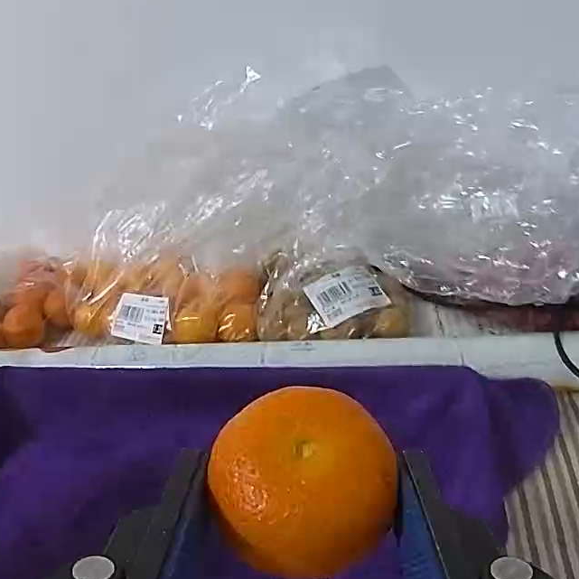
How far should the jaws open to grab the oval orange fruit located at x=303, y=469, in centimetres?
approx. 3.7 cm

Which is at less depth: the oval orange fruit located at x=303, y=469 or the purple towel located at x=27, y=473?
the oval orange fruit

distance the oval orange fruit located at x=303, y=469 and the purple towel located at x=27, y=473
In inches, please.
approx. 11.5 in

